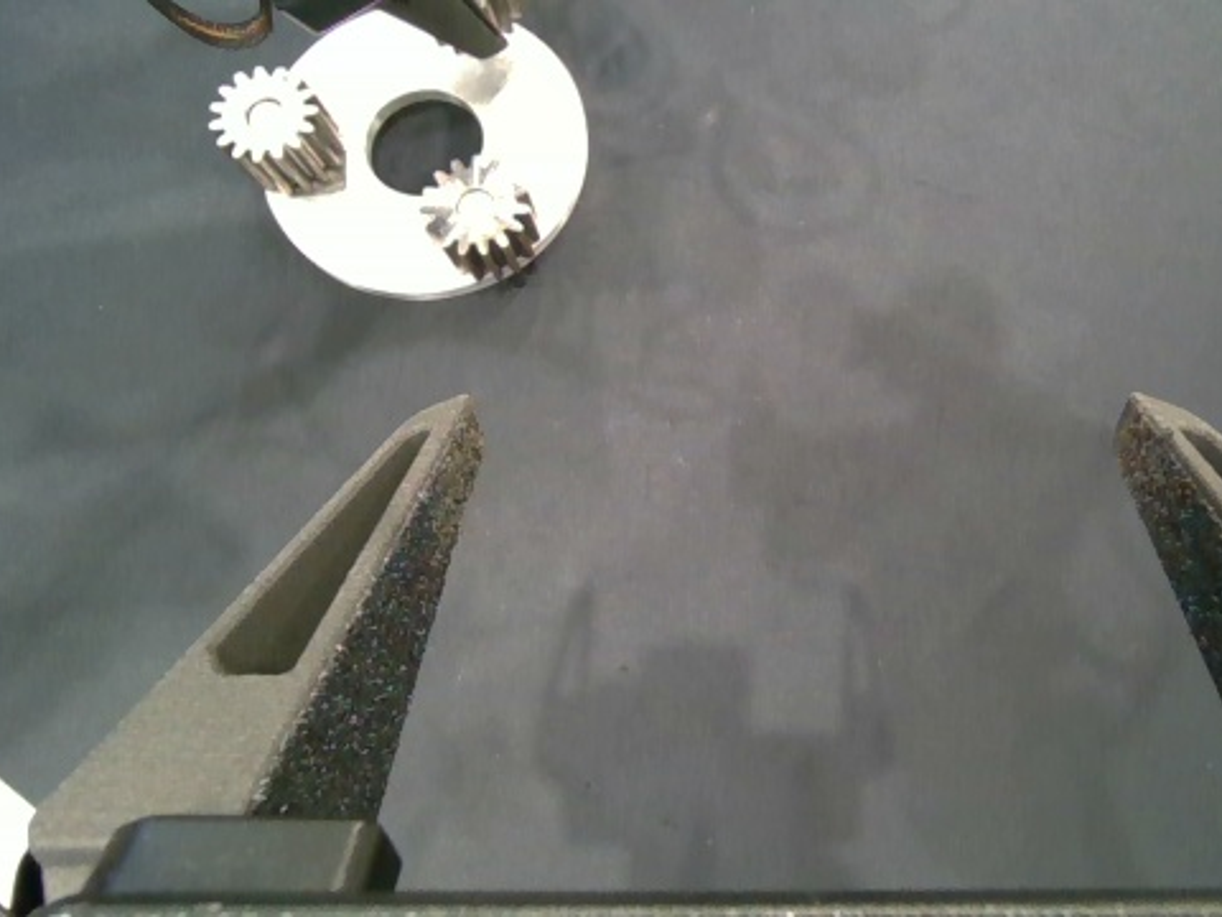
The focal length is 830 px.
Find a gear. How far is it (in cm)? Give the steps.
Pixel: (271, 126)
Opposite edges: (246, 169), (317, 99)
Span in the image = √((317 - 246)² + (169 - 99)²) = 100 px
Physical span ≈ 4.1 cm
Depth = focal length × physical span / span in the image = 830 × 4.1 / 100 = 34.0 cm
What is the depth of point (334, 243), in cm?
34.3
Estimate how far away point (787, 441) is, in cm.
33.9
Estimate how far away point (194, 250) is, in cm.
34.9
